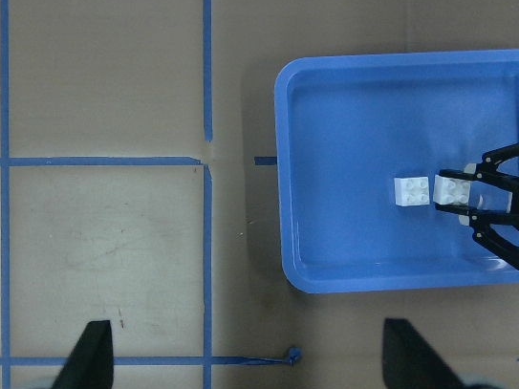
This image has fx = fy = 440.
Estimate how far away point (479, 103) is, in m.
0.529
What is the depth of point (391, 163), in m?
0.528
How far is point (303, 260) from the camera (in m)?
0.527
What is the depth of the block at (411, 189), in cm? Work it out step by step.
Real span ≈ 3.1 cm
Opposite edges: (411, 178), (412, 205)
Span in the image = √((412 − 411)² + (205 − 178)²) = 27 px
Distance from the camera = focal length × real span ÷ span in the image = 440 × 3.1 ÷ 27 = 50.5 cm
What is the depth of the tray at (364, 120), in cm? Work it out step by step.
Real span ≈ 26.3 cm
Opposite edges: (395, 53), (405, 287)
Span in the image = √((405 − 395)² + (287 − 53)²) = 234 px
Distance from the camera = focal length × real span ÷ span in the image = 440 × 26.3 ÷ 234 = 49.5 cm
